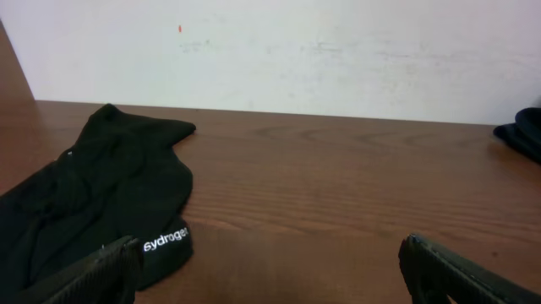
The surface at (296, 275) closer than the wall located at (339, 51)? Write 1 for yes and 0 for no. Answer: 1
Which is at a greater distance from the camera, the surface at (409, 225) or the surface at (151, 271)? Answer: The surface at (409, 225) is the farther one.
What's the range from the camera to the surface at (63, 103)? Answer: Looks like 60.1 cm.
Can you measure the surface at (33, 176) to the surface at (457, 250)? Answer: Around 52.7 cm, point to point.
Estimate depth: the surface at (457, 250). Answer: 30.9 cm.
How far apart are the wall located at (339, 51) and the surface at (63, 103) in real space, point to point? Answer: It's about 60.7 cm.
